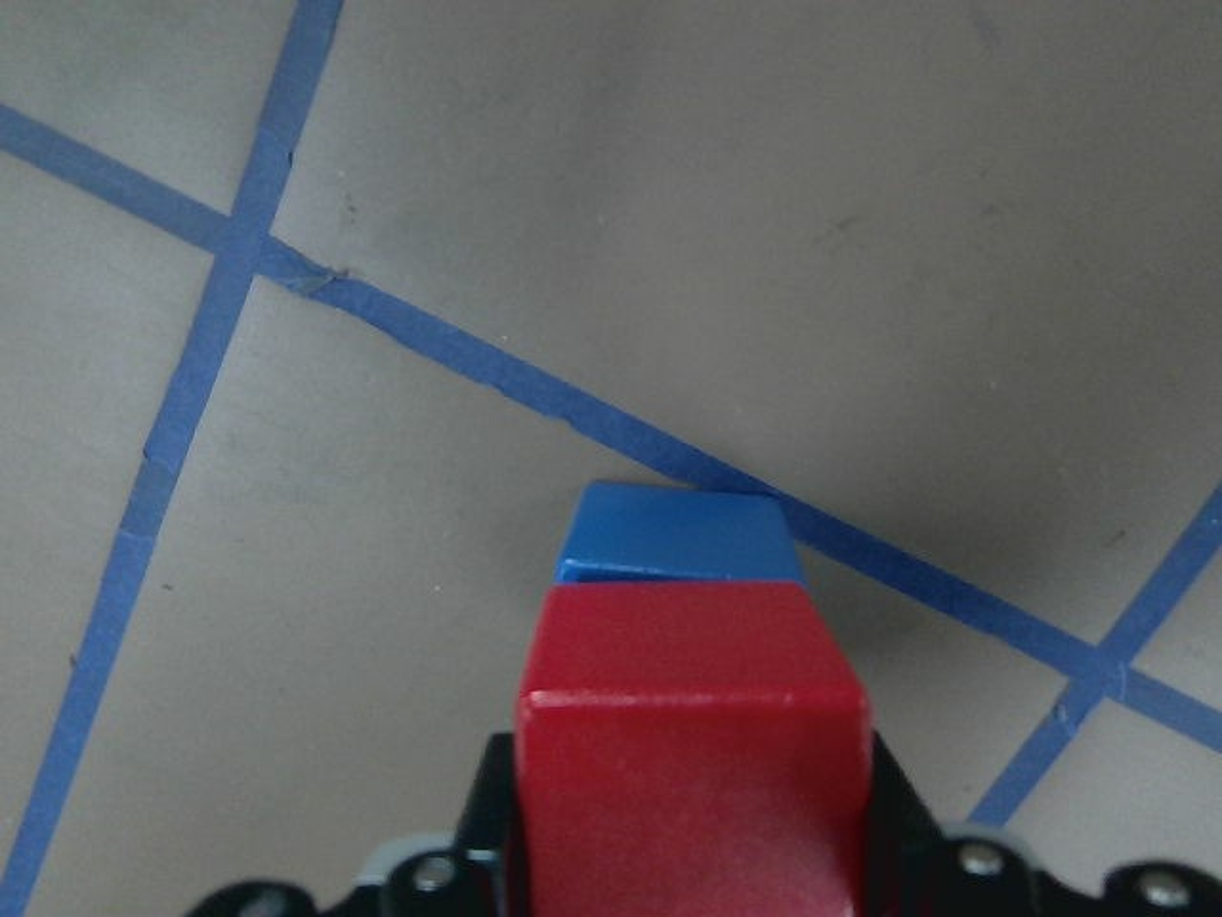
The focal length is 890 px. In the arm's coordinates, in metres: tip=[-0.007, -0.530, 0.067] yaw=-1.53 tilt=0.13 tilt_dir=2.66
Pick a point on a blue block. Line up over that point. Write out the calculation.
Blue block: at (634, 533)
Going straight down, the gripper lands at: (680, 778)
Gap right in the picture ≈ -0.010 m
Gap up in the picture ≈ 0.034 m
Picture right, in the arm's axes = (cos(yaw), sin(yaw)) = (cos(-1.53), sin(-1.53)) = (0.041, -0.999)
Picture up, in the arm's axes = (-sin(yaw), cos(yaw)) = (0.999, 0.041)
Move = gap right × picture right + gap up × picture up = -0.010 × (0.041, -0.999) + 0.034 × (0.999, 0.041) = (0.034, 0.011) m
New position = tip + move = (-0.007, -0.530) + (0.034, 0.011) = (0.027, -0.519) m
Distance to move = √(0.034² + 0.011²) = 0.036 m
Already lined up (within 0.02 m)? 0.036 ≥ 0.02, so no
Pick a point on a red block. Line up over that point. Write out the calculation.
Red block: at (694, 715)
Going straight down, the gripper lands at: (680, 778)
Gap right in the picture ≈ 0.002 m
Gap up in the picture ≈ 0.027 m
Picture right, in the arm's axes = (cos(yaw), sin(yaw)) = (cos(-1.53), sin(-1.53)) = (0.041, -0.999)
Picture up, in the arm's axes = (-sin(yaw), cos(yaw)) = (0.999, 0.041)
Move = gap right × picture right + gap up × picture up = 0.002 × (0.041, -0.999) + 0.027 × (0.999, 0.041) = (0.027, -0.001) m
New position = tip + move = (-0.007, -0.530) + (0.027, -0.001) = (0.020, -0.531) m
Distance to move = √(0.027² + (-0.001)²) = 0.027 m
Already lined up (within 0.02 m)? 0.027 ≥ 0.02, so no
